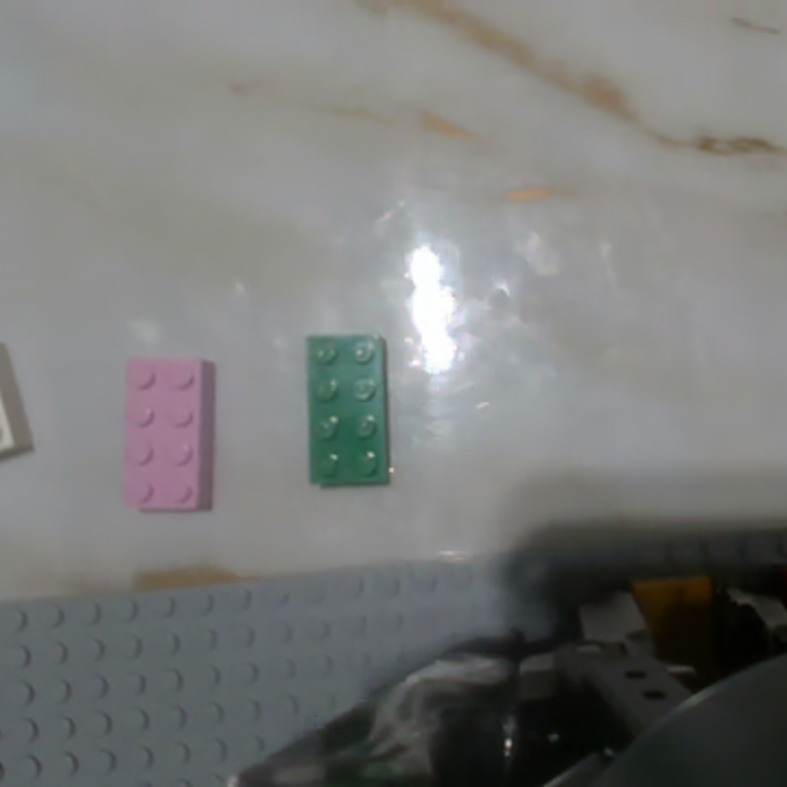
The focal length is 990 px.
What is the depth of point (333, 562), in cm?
22.0
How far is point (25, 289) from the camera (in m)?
0.220
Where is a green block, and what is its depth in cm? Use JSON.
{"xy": [348, 438], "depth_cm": 21.3}
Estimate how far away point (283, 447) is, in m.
0.220
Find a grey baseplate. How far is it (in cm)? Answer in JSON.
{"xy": [145, 687], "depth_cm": 21.5}
